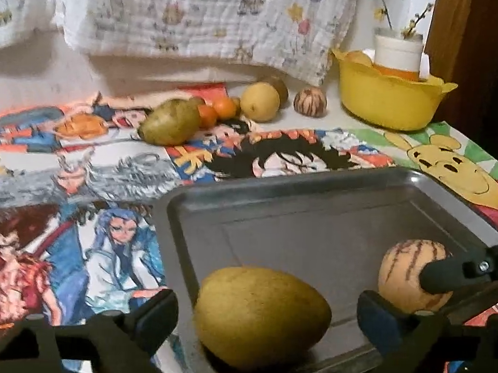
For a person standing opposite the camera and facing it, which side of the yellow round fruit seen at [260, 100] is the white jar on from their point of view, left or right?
left
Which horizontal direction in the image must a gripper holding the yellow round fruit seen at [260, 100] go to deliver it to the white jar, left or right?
right
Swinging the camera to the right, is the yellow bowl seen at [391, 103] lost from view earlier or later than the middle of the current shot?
later
